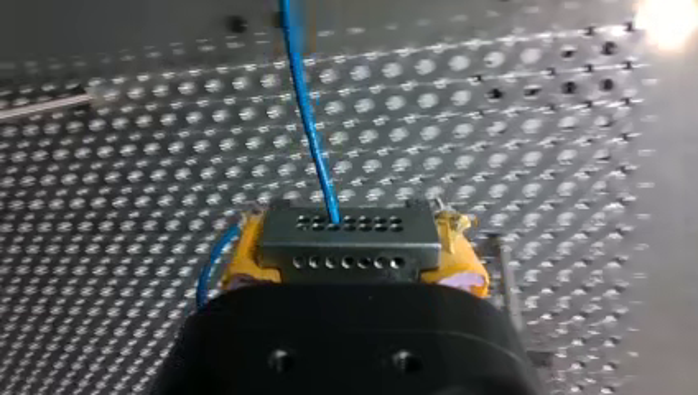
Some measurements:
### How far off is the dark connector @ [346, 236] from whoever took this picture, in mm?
117 mm.

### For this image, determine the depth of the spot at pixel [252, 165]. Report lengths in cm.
34.8 cm.

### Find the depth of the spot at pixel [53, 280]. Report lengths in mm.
430 mm.

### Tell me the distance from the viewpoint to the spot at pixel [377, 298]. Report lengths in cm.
8.4 cm.

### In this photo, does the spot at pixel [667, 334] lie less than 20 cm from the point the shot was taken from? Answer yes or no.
No.

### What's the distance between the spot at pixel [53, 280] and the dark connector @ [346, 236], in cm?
40.8 cm.

